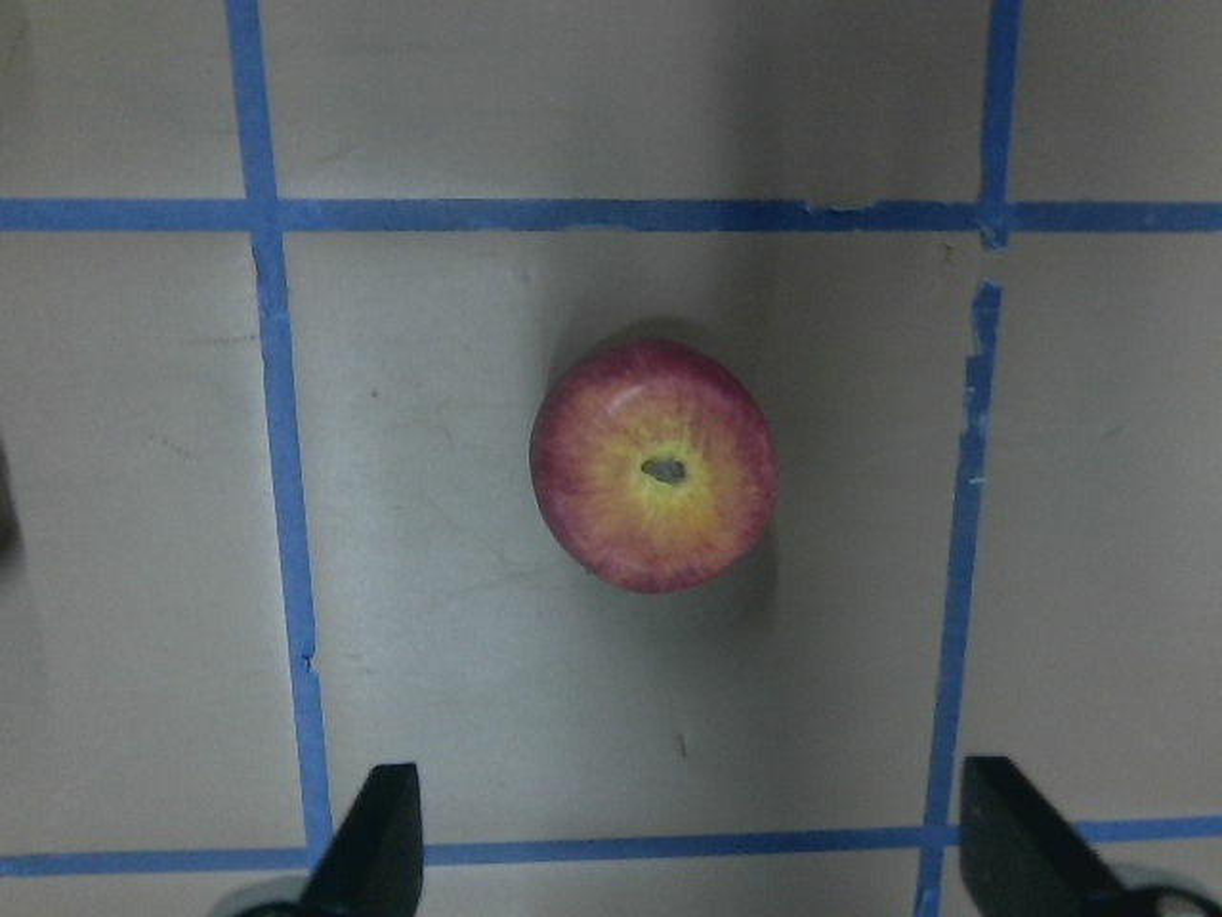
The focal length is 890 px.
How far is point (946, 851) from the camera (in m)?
0.358
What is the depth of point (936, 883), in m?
0.361
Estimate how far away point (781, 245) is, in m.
0.294
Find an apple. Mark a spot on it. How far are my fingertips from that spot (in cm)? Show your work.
Where the fingertips would meet: at (684, 779), depth ≈ 16.0 cm
Apple: at (652, 444), depth ≈ 24.5 cm
Ahead = object depth − fingertip depth = 24.5 − 16.0 = 8.5 cm
Right of the fingertips ≈ -0.3 cm
Down from the fingertips ≈ -6.2 cm
Total distance = √(ahead² + right² + down²) = √(8.5² + (-0.3)² + (-6.2)²) = 10.5 cm
